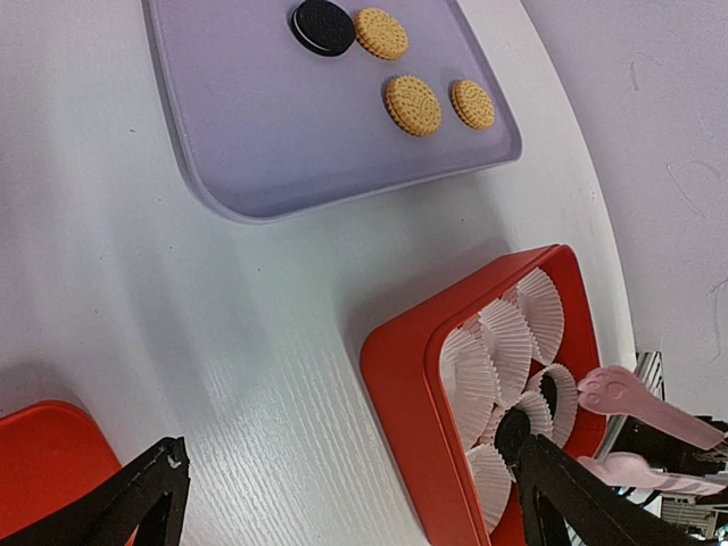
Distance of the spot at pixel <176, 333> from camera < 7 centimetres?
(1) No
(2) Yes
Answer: 1
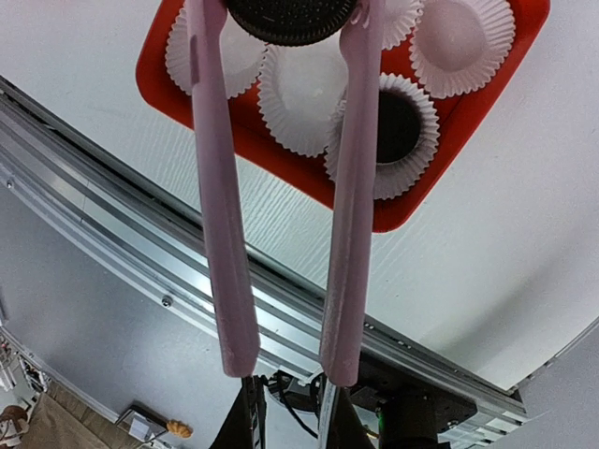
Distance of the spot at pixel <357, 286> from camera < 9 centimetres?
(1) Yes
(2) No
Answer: 1
